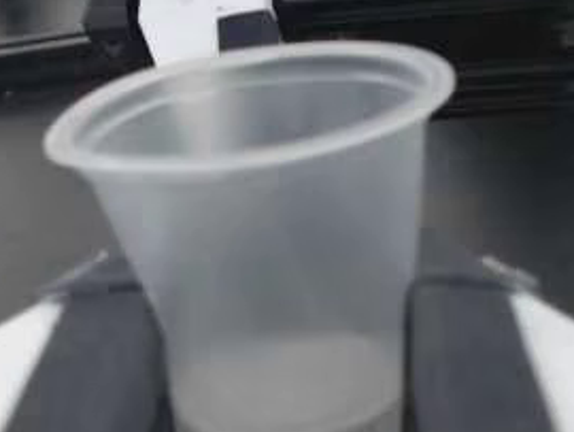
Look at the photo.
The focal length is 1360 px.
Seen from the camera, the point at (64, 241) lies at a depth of 0.548 m.
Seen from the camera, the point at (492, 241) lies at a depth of 0.485 m.
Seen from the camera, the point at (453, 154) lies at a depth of 0.549 m.
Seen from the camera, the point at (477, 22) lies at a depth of 0.235 m.
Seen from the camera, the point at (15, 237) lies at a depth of 0.558 m.
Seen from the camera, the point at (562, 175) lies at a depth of 0.517 m.
